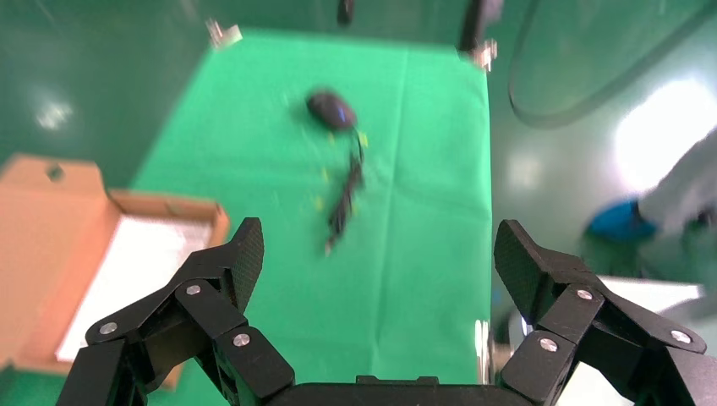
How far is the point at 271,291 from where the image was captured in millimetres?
502

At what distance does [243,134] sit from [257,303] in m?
0.303

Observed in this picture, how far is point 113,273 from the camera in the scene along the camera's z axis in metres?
0.521

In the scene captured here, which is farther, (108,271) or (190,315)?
(108,271)

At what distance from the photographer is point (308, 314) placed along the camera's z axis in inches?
19.18

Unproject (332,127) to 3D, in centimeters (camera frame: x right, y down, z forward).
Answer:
(-4.6, -13.8, 63.5)

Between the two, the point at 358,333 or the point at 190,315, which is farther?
the point at 358,333

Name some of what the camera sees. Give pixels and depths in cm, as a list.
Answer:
- box [34, 245]: 49.6 cm
- mouse [330, 110]: 62.0 cm

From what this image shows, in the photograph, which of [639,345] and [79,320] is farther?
[79,320]

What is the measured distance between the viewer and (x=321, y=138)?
638 mm

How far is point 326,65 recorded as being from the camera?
2.405 feet

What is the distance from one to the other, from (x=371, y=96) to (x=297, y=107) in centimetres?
14.0

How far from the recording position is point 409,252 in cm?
53.3

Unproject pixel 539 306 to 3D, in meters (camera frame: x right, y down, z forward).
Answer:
(0.061, 0.034, 0.123)

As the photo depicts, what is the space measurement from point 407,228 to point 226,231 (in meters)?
0.270

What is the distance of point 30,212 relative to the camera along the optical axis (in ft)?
1.707

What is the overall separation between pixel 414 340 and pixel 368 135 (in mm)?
346

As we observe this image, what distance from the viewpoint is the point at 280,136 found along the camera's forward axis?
63.9cm
